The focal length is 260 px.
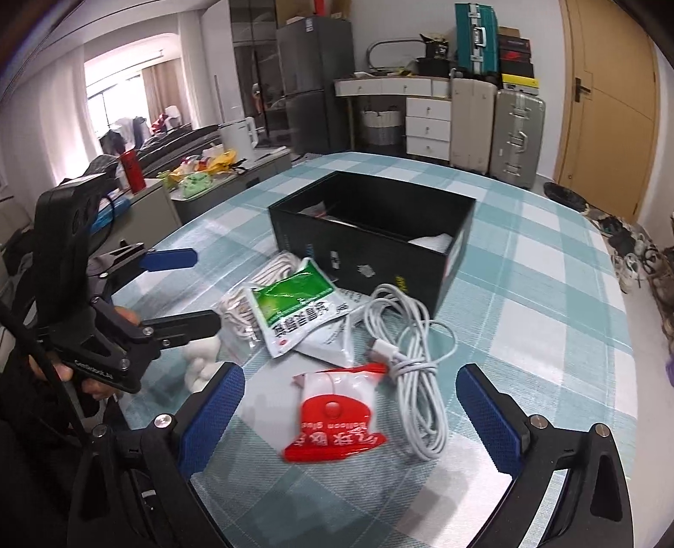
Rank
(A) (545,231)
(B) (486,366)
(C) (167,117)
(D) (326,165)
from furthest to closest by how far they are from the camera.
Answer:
1. (C) (167,117)
2. (D) (326,165)
3. (A) (545,231)
4. (B) (486,366)

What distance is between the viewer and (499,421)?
6.3cm

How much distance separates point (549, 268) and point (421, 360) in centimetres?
24.7

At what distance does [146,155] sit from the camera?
4.463ft

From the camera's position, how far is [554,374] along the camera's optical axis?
0.499 feet

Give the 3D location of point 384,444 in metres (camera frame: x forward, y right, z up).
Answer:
(0.142, 0.030, -0.109)

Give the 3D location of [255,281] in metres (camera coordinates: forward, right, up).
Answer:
(0.244, -0.079, -0.007)

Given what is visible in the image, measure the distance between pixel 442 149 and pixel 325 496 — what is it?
6.764 ft

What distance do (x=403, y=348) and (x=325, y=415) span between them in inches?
3.42

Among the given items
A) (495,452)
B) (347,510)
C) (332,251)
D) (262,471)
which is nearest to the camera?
(495,452)

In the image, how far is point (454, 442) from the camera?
134mm

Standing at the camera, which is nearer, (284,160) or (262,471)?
(262,471)

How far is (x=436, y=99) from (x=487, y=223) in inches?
67.40

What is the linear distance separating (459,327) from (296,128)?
2672 millimetres

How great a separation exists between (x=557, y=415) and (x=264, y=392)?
0.762ft

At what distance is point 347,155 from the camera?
2.133 feet

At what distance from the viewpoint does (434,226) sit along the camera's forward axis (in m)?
0.280

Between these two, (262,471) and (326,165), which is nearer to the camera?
(262,471)

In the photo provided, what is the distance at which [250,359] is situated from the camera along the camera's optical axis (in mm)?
203

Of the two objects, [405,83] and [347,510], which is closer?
[347,510]

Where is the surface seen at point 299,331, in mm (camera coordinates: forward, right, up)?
(201, -30, -45)

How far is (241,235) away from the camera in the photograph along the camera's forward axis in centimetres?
36.7

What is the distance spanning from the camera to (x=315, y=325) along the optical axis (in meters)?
0.204
